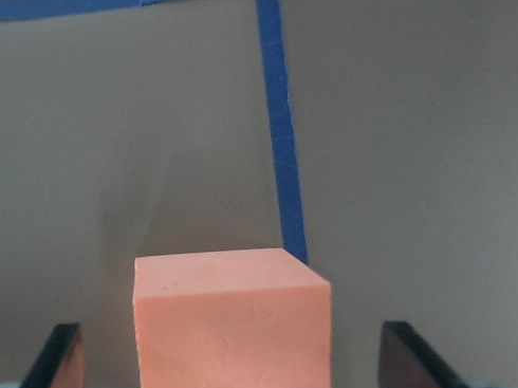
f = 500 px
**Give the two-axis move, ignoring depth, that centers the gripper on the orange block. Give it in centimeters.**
0.0cm to the right, 0.7cm up

